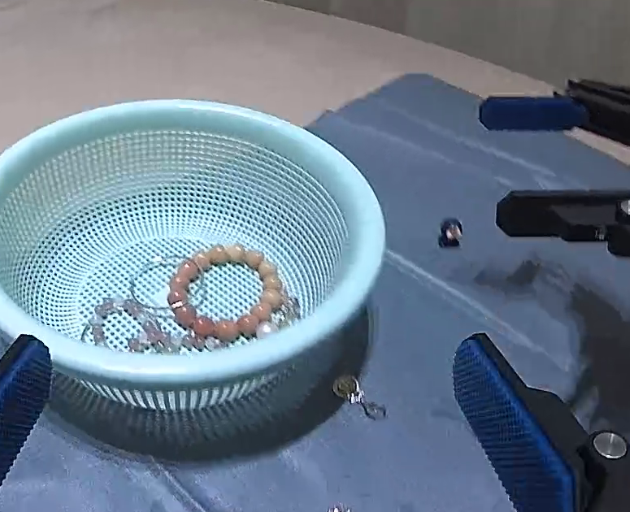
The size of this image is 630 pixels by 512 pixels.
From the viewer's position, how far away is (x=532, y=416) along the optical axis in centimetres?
8.6

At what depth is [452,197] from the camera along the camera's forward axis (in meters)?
0.403

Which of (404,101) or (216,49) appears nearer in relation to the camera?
(404,101)

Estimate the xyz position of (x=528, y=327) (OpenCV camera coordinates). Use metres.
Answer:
(0.140, 0.049, 0.305)

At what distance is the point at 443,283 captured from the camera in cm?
32.8

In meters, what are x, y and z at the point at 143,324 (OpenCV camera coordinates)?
(-0.093, 0.039, 0.262)

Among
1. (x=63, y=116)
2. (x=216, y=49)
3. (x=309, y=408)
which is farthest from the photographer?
(x=216, y=49)

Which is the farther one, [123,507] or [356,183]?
[356,183]

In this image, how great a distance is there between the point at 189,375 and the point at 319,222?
0.435 ft

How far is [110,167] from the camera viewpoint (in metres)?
0.299

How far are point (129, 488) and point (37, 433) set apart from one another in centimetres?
5.3

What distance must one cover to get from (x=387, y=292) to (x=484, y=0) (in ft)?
3.280

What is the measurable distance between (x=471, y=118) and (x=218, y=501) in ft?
1.564

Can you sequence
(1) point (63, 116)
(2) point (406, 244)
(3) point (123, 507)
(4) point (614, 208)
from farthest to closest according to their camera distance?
(1) point (63, 116)
(2) point (406, 244)
(3) point (123, 507)
(4) point (614, 208)

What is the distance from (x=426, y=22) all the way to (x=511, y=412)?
1245 millimetres

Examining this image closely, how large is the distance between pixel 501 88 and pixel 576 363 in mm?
490

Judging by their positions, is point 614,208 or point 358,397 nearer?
point 614,208

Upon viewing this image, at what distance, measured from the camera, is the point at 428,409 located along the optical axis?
0.838ft

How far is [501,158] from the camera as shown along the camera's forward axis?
472mm

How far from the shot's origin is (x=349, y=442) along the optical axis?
0.235m

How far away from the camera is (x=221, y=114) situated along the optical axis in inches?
12.05

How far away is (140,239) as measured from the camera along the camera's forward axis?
0.312 meters

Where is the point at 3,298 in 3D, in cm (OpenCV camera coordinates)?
(-12.1, 2.0, 17.0)
